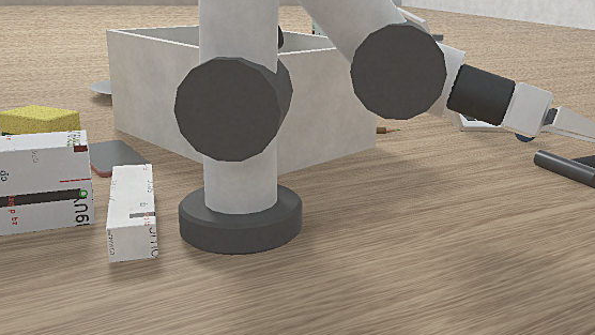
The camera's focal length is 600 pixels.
Can you tell how far the phone located at (112, 156) is from the camera? Use cm. Format: JSON

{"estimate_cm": 90.9}

As seen in the photo, which lies farther from the camera: the sponge located at (37, 120) or the box located at (2, 185)? Format: JSON

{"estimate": "sponge"}

How far from the camera would you say the spot at (311, 48) is? Use cm. Format: JSON

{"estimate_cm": 103.6}

What distance separates the spot at (142, 197) from the camera? Use cm. Format: JSON

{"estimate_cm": 67.6}

Between the spot at (186, 35) and the spot at (162, 187), what's closest to the camera? Format: JSON

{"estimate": "spot at (162, 187)"}

I want to know how far the spot at (504, 246) is from the camera. Use cm. Format: JSON

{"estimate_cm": 63.3}

Tell me the distance from the camera to the spot at (167, 103). Use cm. Format: JSON

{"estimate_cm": 94.0}

What's the distance between the spot at (162, 187) and the sponge located at (37, 120)? Use cm. Format: JSON

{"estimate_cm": 31.0}

